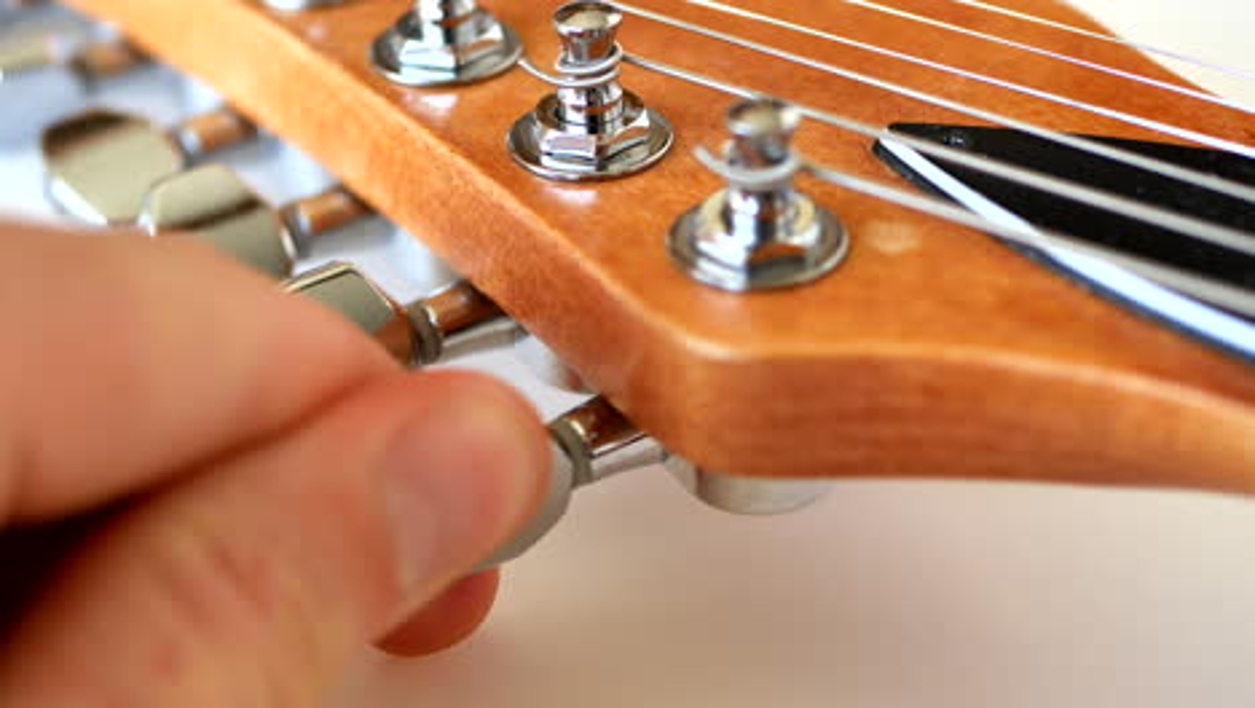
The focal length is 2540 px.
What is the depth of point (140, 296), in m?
0.188
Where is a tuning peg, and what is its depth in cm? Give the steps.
Position in the image: (631, 451)
Opposite edges: (551, 470), (829, 484)
Size in the image = √((829 - 551)² + (484 - 470)²) = 278 px
Physical size ≈ 2.5 cm
Depth = focal length × physical size / size in the image = 2540 × 2.5 / 278 = 22.8 cm
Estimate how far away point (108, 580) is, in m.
0.189
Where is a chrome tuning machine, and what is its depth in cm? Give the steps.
Position in the image: (245, 218)
Opposite edges: (146, 205), (371, 215)
Size in the image = √((371 - 146)² + (215 - 205)²) = 225 px
Physical size ≈ 2.4 cm
Depth = focal length × physical size / size in the image = 2540 × 2.4 / 225 = 27.1 cm
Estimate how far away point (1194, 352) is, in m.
0.214
